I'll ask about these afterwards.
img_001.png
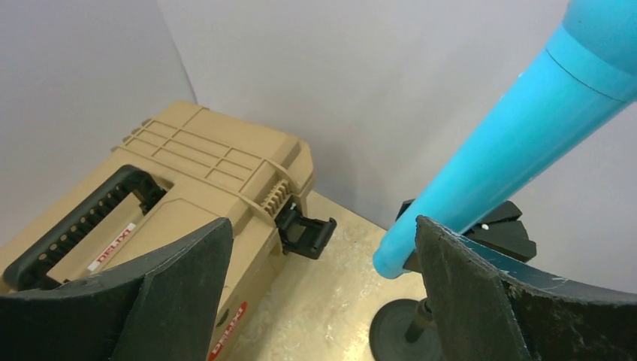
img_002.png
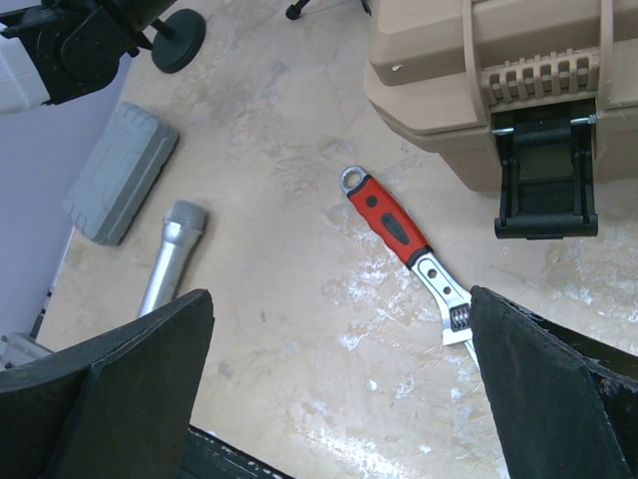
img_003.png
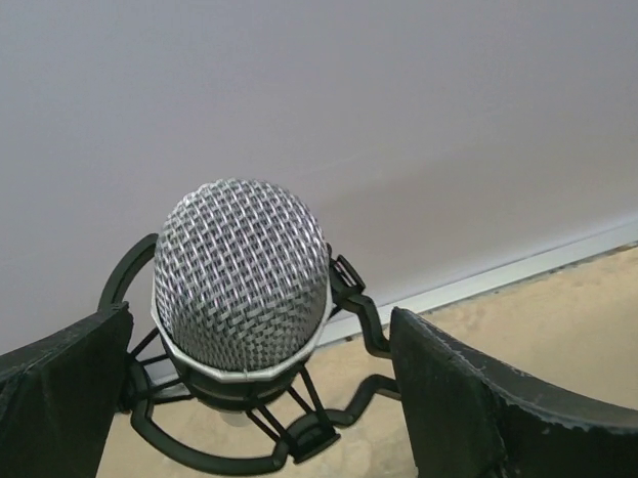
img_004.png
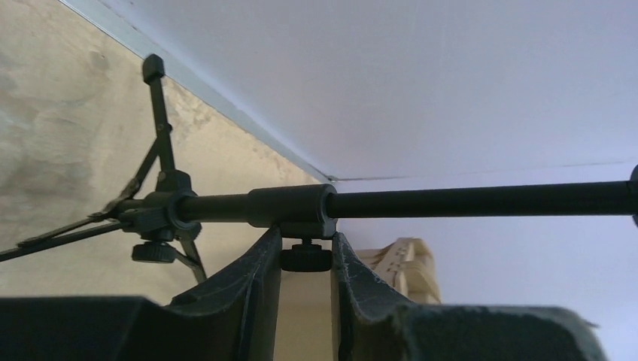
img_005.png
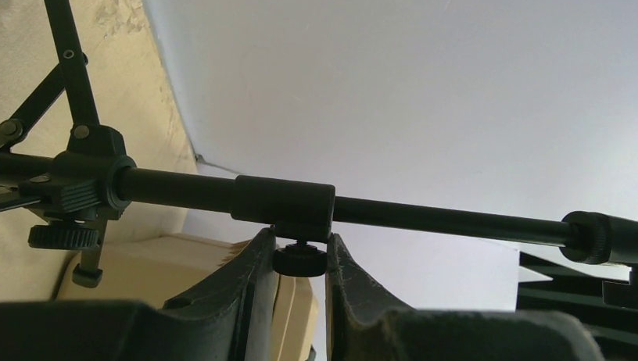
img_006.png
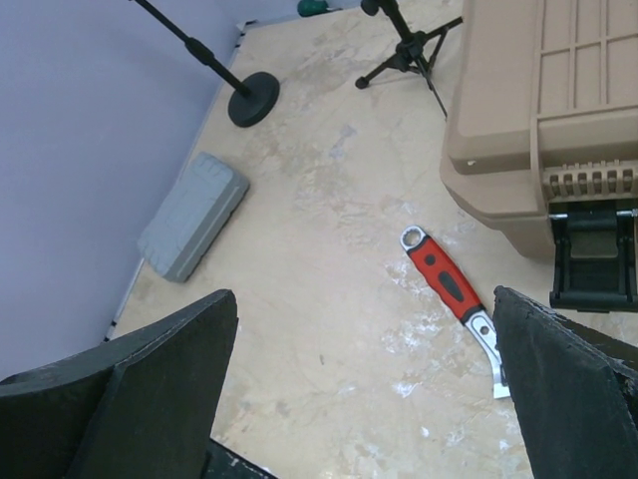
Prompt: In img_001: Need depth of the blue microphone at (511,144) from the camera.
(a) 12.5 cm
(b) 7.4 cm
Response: a

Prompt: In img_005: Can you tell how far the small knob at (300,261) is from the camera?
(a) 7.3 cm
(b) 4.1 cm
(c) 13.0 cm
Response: c

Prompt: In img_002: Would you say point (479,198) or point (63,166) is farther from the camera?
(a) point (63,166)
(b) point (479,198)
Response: a

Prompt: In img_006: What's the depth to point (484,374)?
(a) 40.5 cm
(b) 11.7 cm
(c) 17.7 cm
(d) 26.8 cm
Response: a

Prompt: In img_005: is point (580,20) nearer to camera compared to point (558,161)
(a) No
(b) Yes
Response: b

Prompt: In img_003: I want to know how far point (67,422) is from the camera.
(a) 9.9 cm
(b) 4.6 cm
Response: a

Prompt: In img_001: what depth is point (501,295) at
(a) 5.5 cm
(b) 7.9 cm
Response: b

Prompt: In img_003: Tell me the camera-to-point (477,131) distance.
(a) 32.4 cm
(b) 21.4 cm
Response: a

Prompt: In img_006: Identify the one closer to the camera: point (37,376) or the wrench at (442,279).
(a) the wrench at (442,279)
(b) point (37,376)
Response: b

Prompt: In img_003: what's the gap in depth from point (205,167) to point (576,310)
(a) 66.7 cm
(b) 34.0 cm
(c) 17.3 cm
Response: c

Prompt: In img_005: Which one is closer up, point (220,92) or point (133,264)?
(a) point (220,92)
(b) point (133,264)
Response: b

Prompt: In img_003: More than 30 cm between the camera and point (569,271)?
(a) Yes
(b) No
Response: a

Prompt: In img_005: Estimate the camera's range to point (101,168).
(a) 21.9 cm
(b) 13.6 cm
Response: b

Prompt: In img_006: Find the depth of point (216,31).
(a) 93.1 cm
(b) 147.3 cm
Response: a

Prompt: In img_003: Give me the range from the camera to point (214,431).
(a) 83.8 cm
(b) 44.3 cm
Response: b

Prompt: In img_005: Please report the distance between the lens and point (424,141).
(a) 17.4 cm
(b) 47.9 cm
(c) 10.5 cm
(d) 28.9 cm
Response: b

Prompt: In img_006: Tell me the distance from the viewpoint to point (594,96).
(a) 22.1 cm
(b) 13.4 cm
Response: a

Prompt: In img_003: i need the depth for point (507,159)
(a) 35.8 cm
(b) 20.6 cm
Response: a

